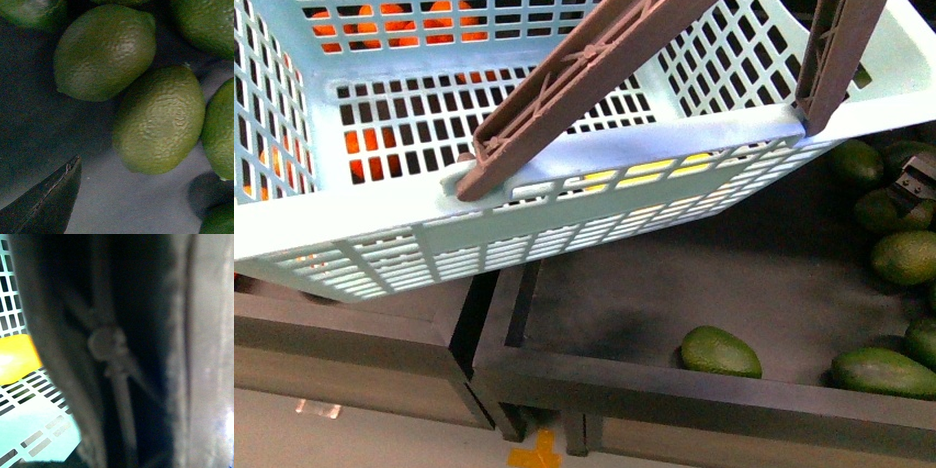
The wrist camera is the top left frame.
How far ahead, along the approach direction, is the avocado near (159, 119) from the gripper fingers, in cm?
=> 4.0
